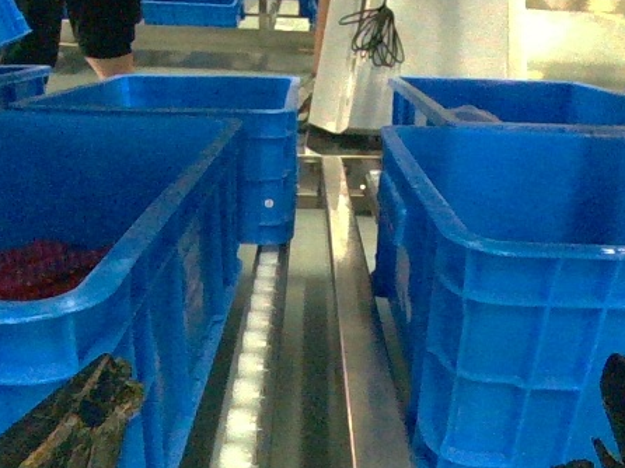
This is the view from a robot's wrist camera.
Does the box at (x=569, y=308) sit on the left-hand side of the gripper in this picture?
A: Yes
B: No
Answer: B
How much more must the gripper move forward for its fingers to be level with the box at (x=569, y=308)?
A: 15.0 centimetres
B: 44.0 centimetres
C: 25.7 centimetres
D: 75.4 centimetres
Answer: A
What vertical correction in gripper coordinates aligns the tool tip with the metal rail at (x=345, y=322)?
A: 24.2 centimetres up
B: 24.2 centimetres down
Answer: B
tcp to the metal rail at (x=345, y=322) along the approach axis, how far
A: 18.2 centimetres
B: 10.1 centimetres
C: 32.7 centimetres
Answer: C
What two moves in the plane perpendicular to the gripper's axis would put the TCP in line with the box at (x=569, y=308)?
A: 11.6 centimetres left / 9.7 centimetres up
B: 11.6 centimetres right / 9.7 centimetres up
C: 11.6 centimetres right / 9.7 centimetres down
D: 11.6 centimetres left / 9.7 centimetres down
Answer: C
